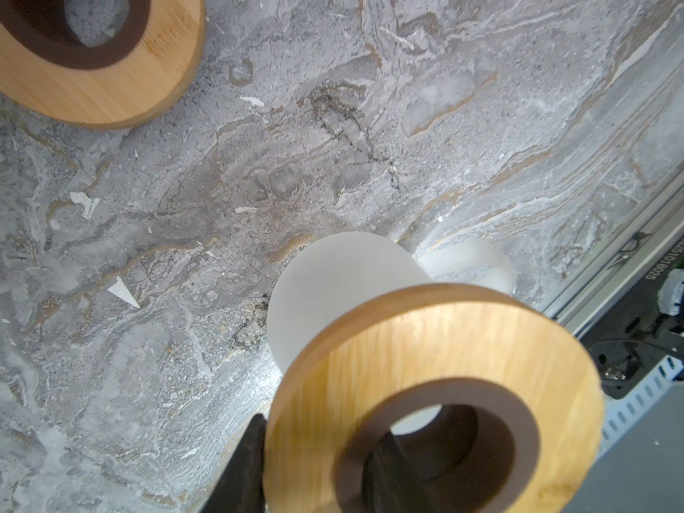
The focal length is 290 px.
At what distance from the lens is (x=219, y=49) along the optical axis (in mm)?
146

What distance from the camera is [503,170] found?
0.206 metres

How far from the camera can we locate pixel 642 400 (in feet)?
0.960

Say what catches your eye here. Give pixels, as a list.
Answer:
- wooden ring [424, 355]
- frosted white cup [335, 284]

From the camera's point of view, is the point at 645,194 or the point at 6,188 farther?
the point at 645,194

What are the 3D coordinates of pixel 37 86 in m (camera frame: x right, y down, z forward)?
(-0.124, -0.065, 0.107)

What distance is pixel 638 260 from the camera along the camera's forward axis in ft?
0.831

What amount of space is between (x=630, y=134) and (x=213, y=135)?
11.27 inches

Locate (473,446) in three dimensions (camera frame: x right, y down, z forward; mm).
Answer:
(43, 58, 98)

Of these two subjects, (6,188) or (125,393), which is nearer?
(6,188)

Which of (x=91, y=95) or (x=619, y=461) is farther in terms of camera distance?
(x=619, y=461)

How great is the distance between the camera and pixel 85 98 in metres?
0.113

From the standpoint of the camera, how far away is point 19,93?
4.18 inches

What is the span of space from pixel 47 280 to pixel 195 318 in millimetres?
79

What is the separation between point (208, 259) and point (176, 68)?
0.295 ft

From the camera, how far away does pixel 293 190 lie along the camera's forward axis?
0.558 ft

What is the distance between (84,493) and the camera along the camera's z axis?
16.9 cm

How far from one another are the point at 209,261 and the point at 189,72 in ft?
0.295
